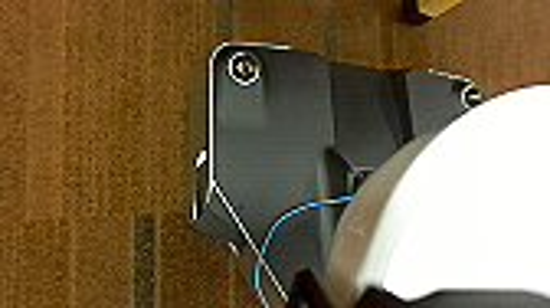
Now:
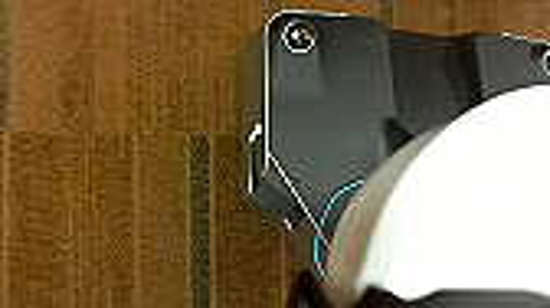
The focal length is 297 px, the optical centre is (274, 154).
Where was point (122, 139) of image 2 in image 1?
[57, 224]
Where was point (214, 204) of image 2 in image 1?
[160, 286]
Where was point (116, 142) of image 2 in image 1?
[50, 229]
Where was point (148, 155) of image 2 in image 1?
[88, 240]
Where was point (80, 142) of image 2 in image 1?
[6, 232]
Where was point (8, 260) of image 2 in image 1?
out of view
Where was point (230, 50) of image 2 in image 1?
[179, 126]
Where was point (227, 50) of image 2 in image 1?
[176, 126]
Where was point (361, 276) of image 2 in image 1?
on the gripper
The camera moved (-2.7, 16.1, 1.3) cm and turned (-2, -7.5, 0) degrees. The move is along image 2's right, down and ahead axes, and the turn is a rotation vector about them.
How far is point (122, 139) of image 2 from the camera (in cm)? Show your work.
Same point in image 1: (57, 224)
Lens distortion: small
Corrected for the turn = (57, 224) rotated by (2, 7.5, 0) degrees = (113, 208)
Parallax in y = 208 − 139 = 69 px
Pixels from centre = 208 − 154 = 54 px
Depth = (focal length × move down − pixels from centre × move ahead) / parallax = (297 × 16.1 − 54 × 1.3) / 69 = (4781.7 − 70.2) / 69 = 4711.5 / 69 = 68.3 cm
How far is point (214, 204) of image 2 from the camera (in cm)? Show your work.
Same point in image 1: (160, 286)
Lens distortion: small
Corrected for the turn = (160, 286) rotated by (2, 7.5, 0) degrees = (204, 269)
Parallax in y = 269 − 204 = 65 px
Pixels from centre = 269 − 154 = 115 px
Depth = (focal length × move down − pixels from centre × move ahead) / parallax = (297 × 16.1 − 115 × 1.3) / 65 = (4781.7 − 149.5) / 65 = 4632.2 / 65 = 71.3 cm
